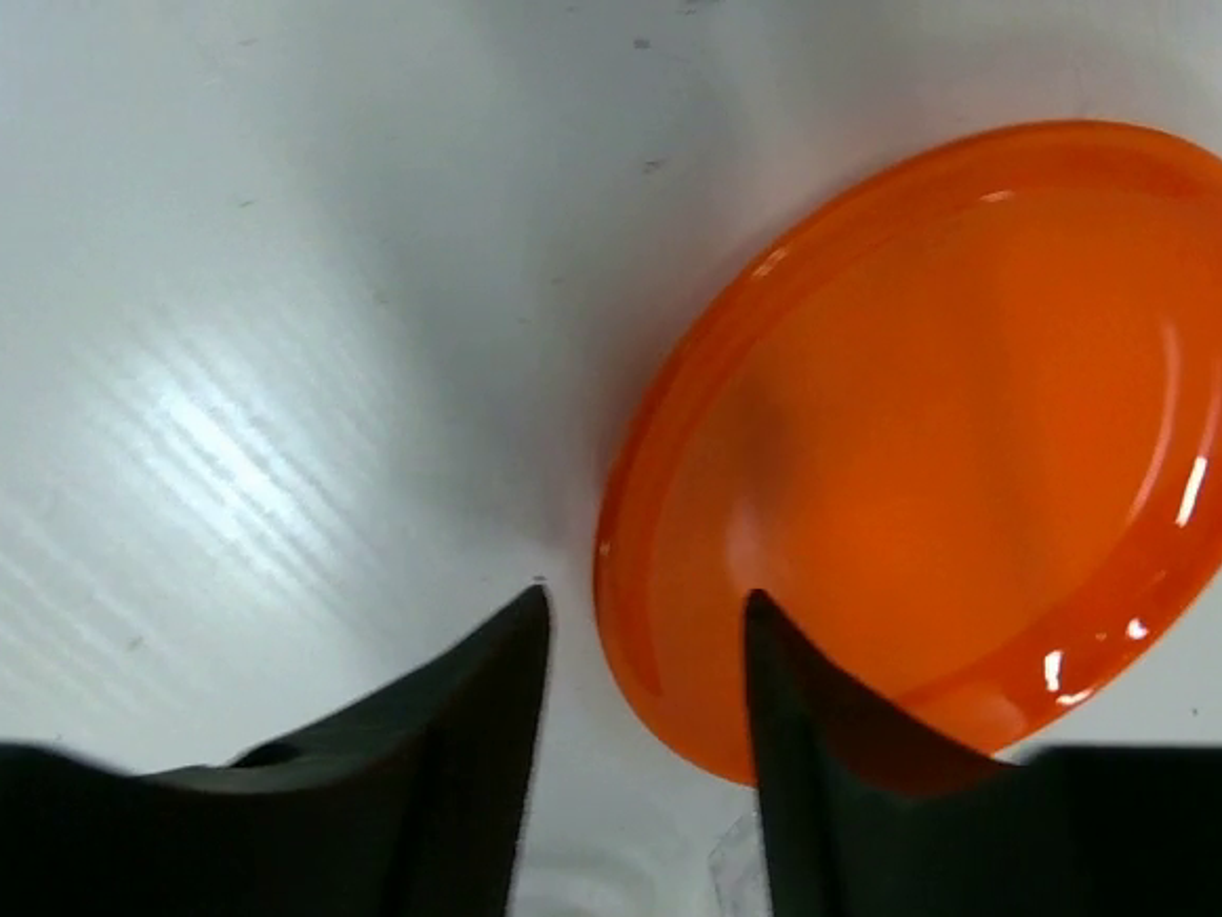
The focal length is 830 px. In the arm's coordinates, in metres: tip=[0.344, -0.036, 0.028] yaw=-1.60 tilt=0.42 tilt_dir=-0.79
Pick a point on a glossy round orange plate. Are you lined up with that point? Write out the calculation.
Glossy round orange plate: at (979, 421)
Going straight down, the gripper lands at: (632, 574)
Offset right in the picture ≈ 0.071 m
Offset up in the picture ≈ 0.022 m
Picture right, in the arm's axes = (cos(yaw), sin(yaw)) = (cos(-1.60), sin(-1.60)) = (-0.029, -1.000)
Picture up, in the arm's axes = (-sin(yaw), cos(yaw)) = (1.000, -0.029)
Move = offset right · picture right + offset up · picture up = 0.071 · (-0.029, -1.000) + 0.022 · (1.000, -0.029) = (0.020, -0.072) m
New position = tip + move = (0.344, -0.036) + (0.020, -0.072) = (0.364, -0.108) m
Distance to move = √(0.020² + (-0.072)²) = 0.075 m
Lined up (within 0.02 m)? 0.075 ≥ 0.02, so no
